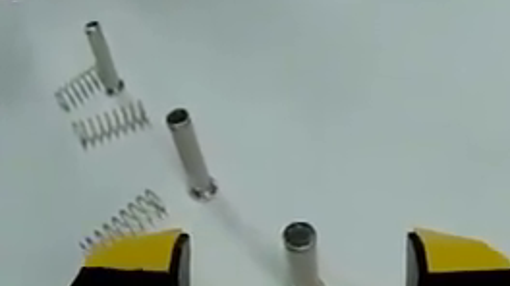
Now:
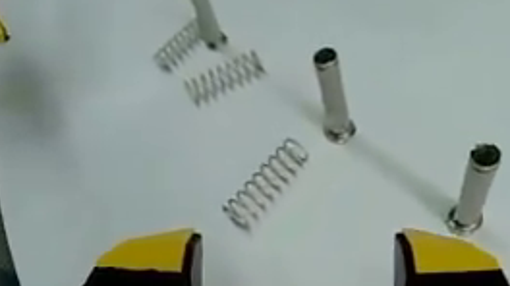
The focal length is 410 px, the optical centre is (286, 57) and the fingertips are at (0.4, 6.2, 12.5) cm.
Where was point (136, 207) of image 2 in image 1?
[16, 234]
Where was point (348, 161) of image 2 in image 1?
[203, 219]
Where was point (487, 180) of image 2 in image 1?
[309, 259]
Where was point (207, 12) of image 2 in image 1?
[106, 58]
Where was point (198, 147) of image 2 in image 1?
[74, 186]
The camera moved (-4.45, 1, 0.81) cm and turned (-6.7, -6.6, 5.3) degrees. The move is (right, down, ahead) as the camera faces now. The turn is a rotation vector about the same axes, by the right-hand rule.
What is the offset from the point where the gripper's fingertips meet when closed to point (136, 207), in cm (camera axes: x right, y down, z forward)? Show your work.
Same point in image 1: (16, 234)
Lens distortion: too large to triangulate
Estimated depth ≈ 21.1 cm
Right of the camera ≈ -8.5 cm
Down from the camera ≈ 8.5 cm
From the fingertips = (right, down, depth) − fingertips = (-8.5, 8.5, 21.1) − (0.4, 6.2, 12.5) = (-8.9, 2.3, 8.6) cm
Between the fingers? no
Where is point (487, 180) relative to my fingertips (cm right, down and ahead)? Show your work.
Same point in image 1: (309, 259)
Lens distortion: too large to triangulate
Estimated depth ≈ 13.2 cm
Right of the camera ≈ 7.4 cm
Down from the camera ≈ 4.5 cm
From the fingertips = (right, down, depth) − fingertips = (7.4, 4.5, 13.2) − (0.4, 6.2, 12.5) = (7.0, -1.7, 0.7) cm
Between the fingers? no
